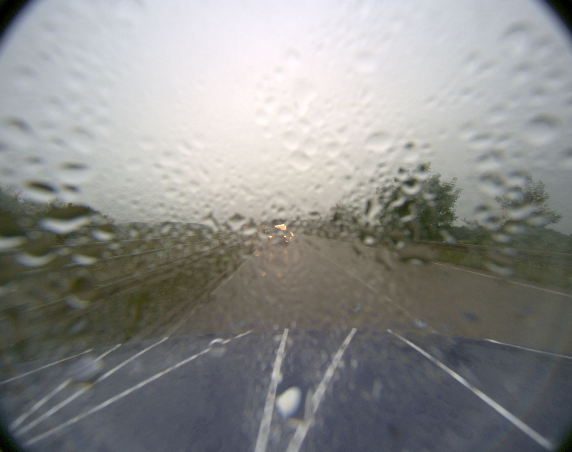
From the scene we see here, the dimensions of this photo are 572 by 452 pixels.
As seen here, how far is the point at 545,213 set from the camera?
384 inches

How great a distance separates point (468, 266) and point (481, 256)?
511 millimetres

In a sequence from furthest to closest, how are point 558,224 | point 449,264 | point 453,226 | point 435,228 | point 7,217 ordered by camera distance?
point 7,217 → point 435,228 → point 453,226 → point 558,224 → point 449,264

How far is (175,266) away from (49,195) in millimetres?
30716

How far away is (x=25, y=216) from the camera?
2001cm

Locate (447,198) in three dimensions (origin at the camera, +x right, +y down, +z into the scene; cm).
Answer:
(1080, -200, 1354)

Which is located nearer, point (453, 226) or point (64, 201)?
point (453, 226)

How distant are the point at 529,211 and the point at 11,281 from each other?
19.8 m

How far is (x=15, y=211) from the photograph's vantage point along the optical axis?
835 inches

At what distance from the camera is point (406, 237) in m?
18.0

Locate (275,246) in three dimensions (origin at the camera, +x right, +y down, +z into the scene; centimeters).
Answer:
(-95, 152, 1664)

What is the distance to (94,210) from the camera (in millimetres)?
28743

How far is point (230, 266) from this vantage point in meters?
7.92

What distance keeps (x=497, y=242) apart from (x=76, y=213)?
43877 mm

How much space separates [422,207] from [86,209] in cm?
4047

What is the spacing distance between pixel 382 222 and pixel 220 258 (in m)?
15.1

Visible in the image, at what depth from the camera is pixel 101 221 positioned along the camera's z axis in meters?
28.4

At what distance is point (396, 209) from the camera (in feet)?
50.3

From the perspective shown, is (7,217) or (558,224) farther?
(7,217)

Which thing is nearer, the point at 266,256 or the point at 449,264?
the point at 449,264

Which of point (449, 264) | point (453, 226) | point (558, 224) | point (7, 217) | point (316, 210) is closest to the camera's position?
point (449, 264)

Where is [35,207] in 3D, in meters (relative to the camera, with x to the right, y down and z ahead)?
(-28.36, -2.30, 22.64)

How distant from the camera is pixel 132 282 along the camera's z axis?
392 cm
